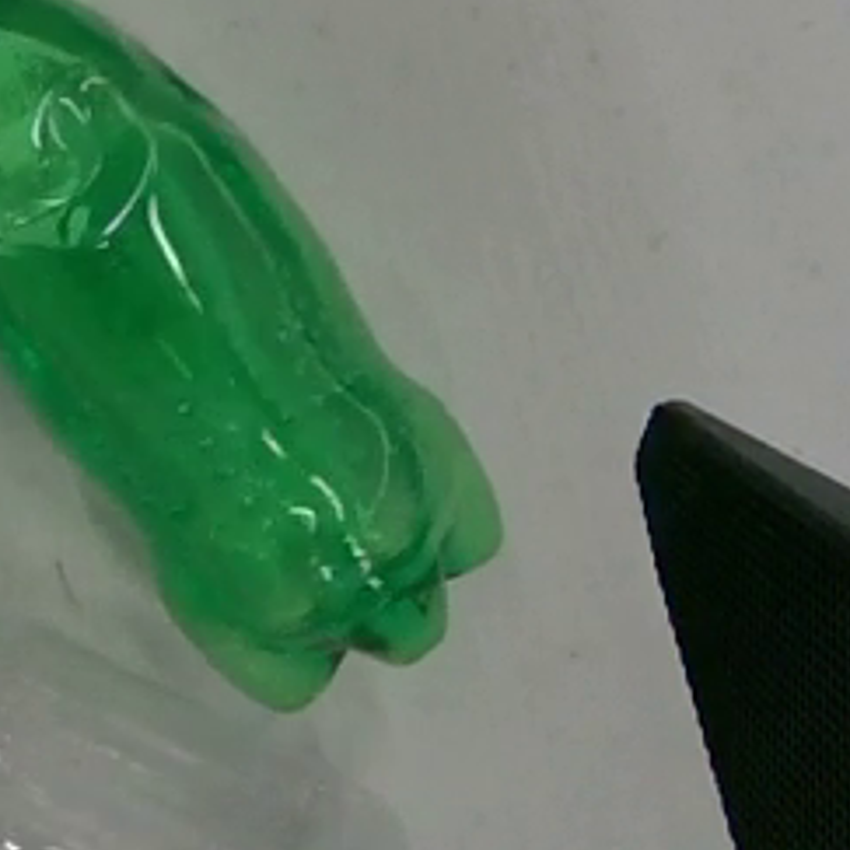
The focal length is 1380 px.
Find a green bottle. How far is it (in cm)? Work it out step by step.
Pixel: (169, 306)
Edges: (3, 366), (274, 179)
Size in the image = √((274 - 3)² + (366 - 179)²) = 329 px
Real size ≈ 5.8 cm
Depth = focal length · real size / size in the image = 1380 · 5.8 / 329 = 24.3 cm
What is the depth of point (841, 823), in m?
0.099
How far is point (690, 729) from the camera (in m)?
0.317
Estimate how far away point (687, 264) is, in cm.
31.6
